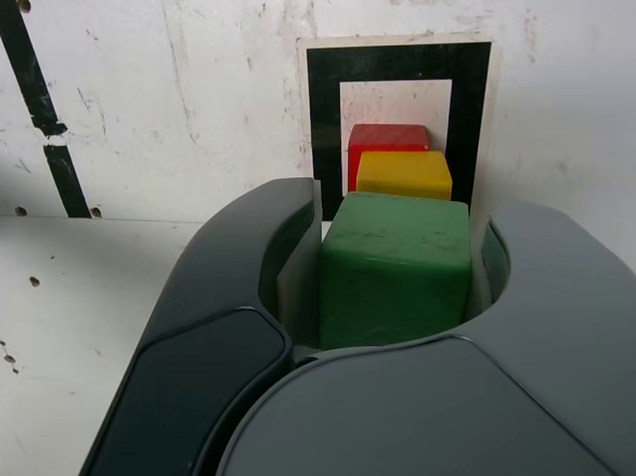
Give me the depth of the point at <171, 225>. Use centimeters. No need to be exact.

Maybe 30 cm.

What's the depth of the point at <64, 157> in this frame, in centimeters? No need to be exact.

Maybe 28 cm.

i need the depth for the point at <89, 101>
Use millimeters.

The camera is 260 mm from the point at <89, 101>.

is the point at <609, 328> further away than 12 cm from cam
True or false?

False.

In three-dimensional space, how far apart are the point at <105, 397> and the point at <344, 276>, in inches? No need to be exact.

Estimated: 15 in.

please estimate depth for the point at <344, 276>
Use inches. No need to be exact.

Estimated at 4 in.

